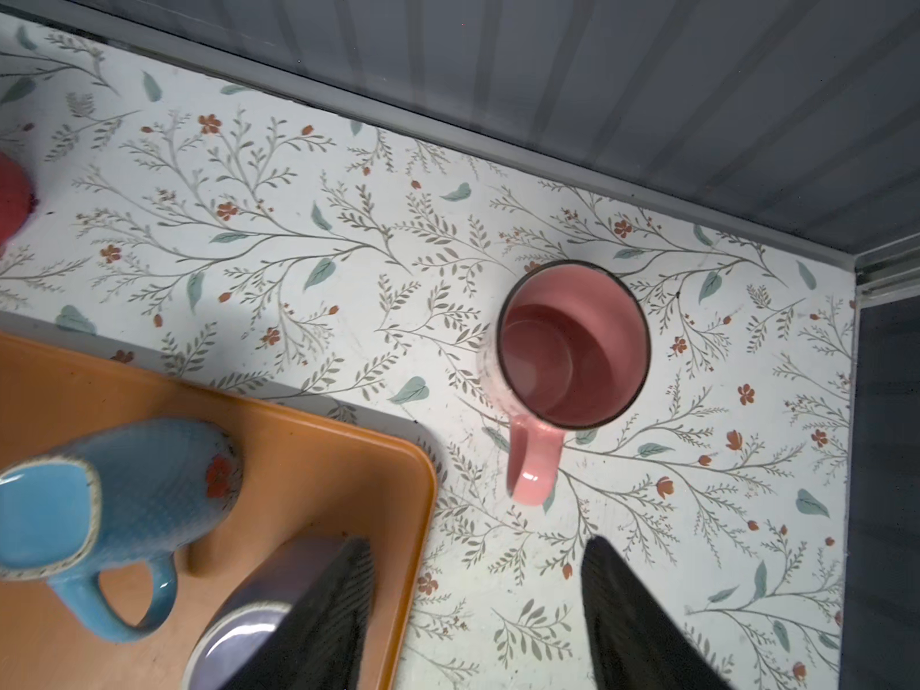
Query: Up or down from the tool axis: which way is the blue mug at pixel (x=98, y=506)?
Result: down
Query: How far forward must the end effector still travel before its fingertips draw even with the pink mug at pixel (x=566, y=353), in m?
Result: 0.215
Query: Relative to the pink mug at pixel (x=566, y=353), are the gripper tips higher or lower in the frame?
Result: Lower
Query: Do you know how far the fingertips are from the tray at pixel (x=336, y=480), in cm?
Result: 22.8
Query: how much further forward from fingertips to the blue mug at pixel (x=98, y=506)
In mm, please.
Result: 69
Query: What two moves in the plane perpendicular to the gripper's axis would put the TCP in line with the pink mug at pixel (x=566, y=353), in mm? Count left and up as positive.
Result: (-75, -67)
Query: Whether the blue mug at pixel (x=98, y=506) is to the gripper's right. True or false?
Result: False
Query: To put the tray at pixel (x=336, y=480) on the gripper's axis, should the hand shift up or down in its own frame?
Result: down
